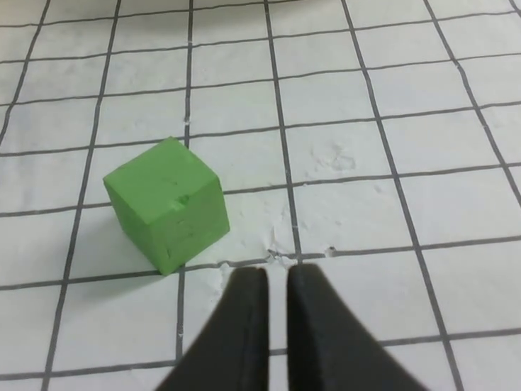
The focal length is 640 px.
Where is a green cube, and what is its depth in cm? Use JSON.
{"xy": [164, 187], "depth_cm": 25.1}
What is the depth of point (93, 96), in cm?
36.0
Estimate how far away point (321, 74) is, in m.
0.35
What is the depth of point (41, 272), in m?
0.27
